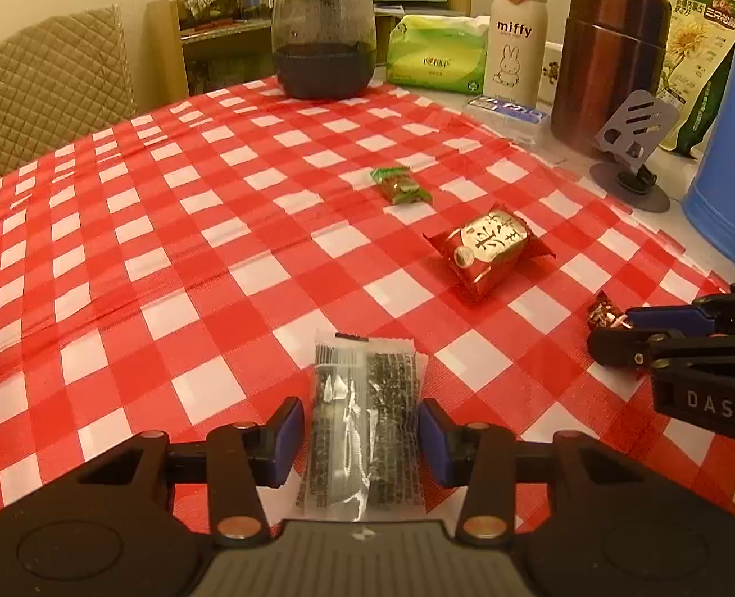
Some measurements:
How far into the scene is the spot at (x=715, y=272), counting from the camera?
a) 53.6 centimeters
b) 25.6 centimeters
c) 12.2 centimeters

b

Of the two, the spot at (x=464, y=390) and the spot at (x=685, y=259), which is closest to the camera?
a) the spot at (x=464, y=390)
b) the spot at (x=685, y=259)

a

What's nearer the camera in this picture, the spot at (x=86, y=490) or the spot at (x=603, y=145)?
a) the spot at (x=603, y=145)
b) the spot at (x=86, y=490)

b

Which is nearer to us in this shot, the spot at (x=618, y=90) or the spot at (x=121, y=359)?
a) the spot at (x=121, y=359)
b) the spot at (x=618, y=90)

a

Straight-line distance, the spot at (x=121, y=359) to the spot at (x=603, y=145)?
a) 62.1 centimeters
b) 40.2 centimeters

b

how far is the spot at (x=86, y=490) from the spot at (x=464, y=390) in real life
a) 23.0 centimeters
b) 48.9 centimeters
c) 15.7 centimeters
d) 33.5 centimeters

c

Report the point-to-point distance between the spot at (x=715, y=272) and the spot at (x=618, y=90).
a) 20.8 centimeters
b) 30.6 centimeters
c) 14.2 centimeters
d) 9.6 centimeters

a

